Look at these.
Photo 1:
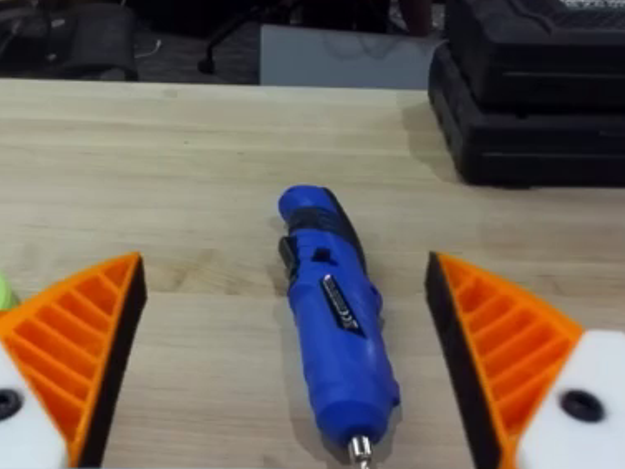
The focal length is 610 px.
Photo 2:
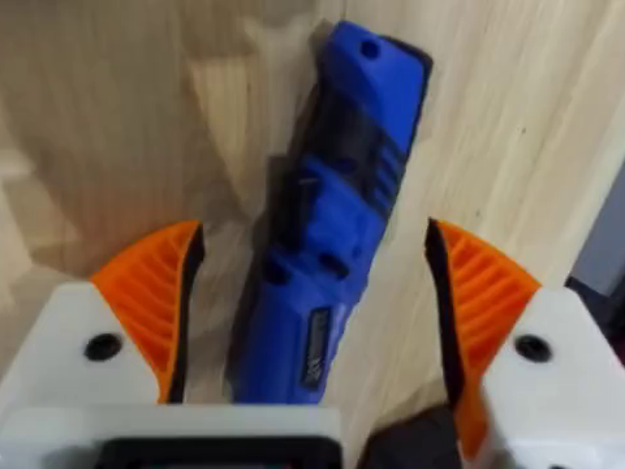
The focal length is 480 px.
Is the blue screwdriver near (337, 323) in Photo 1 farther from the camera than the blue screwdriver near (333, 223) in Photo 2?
yes

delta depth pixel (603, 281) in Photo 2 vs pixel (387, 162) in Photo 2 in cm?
96.5 centimeters

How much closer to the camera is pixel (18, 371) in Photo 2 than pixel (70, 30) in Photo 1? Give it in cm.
163.2 centimeters

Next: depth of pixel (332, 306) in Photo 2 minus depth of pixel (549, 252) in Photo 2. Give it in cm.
-15.9 centimeters

